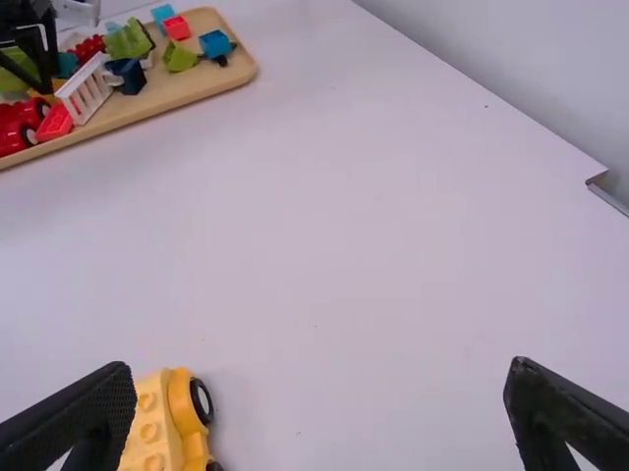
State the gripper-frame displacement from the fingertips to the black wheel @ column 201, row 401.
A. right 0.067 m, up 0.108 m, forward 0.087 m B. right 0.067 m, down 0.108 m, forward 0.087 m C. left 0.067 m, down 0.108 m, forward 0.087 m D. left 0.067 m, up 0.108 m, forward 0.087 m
C.

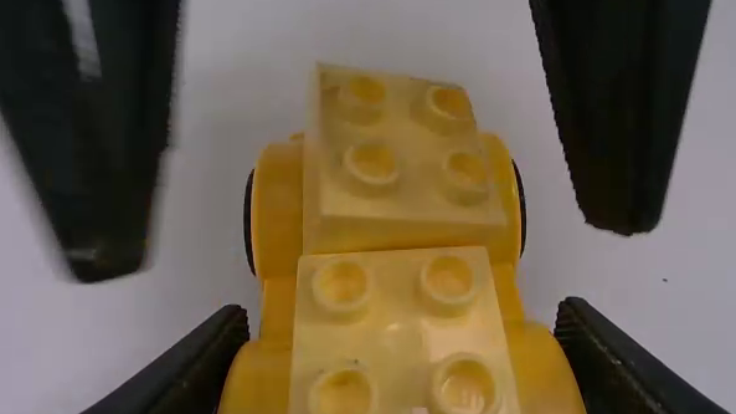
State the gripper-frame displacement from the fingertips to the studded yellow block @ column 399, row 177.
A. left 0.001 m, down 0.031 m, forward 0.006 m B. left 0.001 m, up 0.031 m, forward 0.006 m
B.

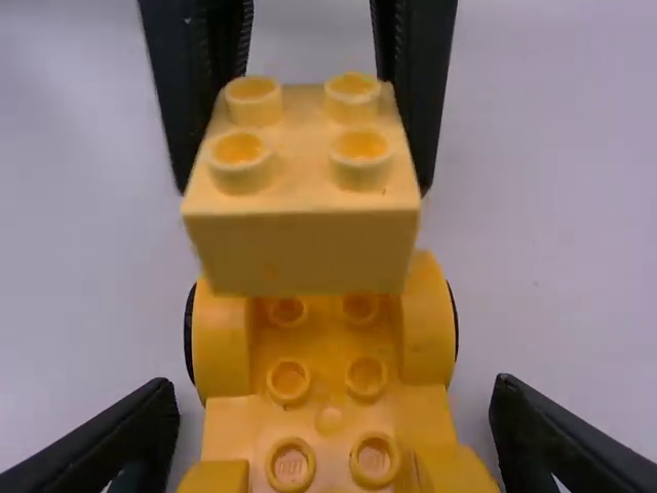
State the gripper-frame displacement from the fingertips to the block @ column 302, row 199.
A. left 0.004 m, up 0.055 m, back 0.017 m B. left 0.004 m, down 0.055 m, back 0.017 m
A.

